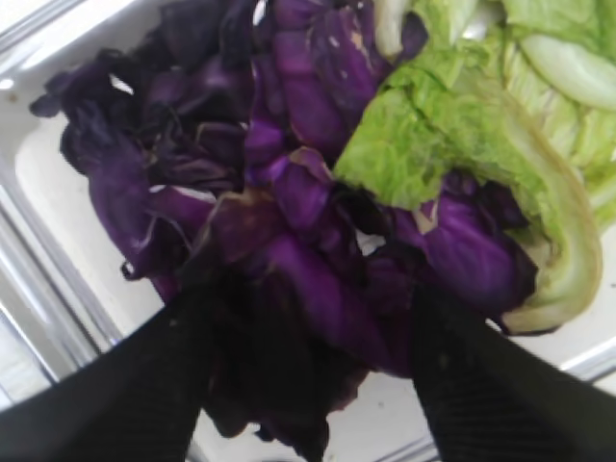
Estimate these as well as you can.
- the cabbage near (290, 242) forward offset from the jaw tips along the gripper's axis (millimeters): 10
